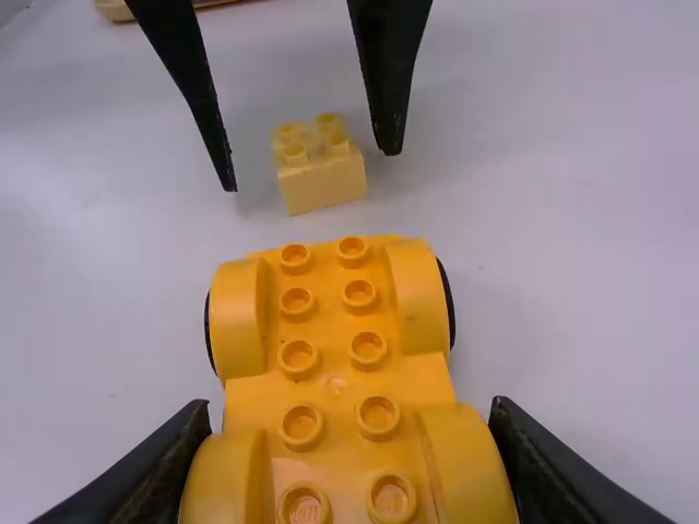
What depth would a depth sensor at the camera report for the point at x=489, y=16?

~11.0 inches

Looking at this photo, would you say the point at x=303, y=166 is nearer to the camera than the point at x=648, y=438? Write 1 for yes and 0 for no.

0

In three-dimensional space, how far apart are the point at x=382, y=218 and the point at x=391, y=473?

~4.0 inches

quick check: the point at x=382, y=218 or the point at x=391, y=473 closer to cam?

The point at x=391, y=473

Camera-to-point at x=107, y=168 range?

~8.4 inches

